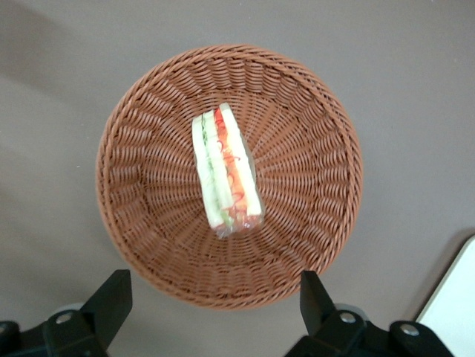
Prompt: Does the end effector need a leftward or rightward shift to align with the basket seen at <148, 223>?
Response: Left

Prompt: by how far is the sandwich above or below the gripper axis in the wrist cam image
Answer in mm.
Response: 44 mm up

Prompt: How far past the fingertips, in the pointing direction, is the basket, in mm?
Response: 191 mm

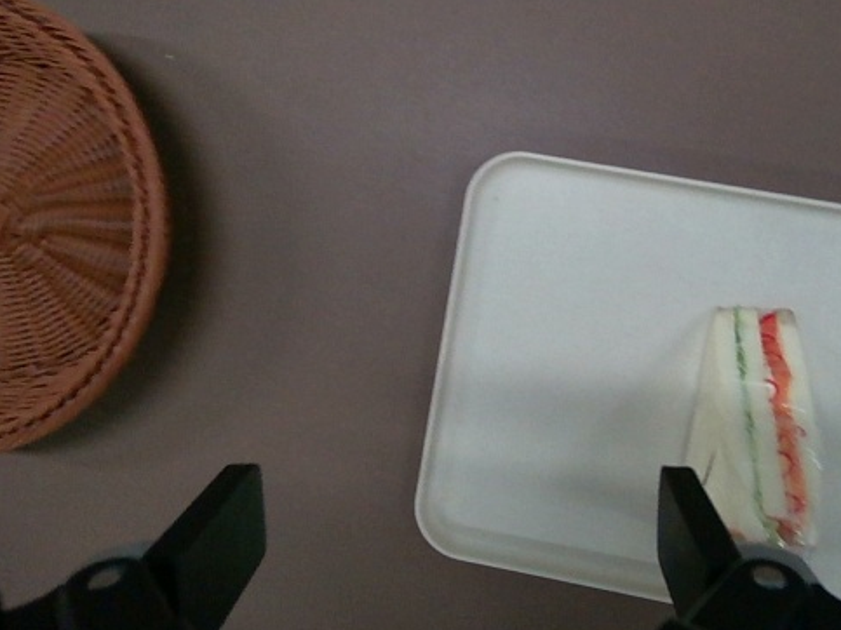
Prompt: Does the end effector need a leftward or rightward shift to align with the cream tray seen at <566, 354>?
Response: Right

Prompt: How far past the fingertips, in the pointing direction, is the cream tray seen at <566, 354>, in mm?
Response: 265 mm

